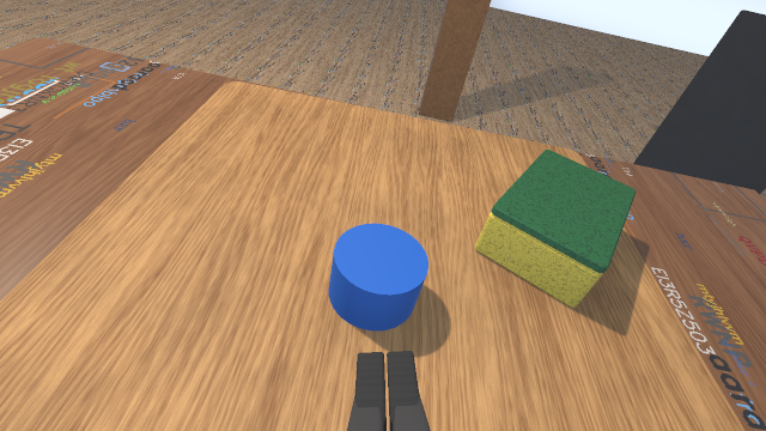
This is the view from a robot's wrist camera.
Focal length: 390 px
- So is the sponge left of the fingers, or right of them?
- Right.
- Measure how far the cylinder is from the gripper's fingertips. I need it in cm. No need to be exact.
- About 6 cm.
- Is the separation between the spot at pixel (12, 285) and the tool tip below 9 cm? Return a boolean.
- False
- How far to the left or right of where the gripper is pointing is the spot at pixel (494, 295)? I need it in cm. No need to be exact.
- 7 cm to the right.
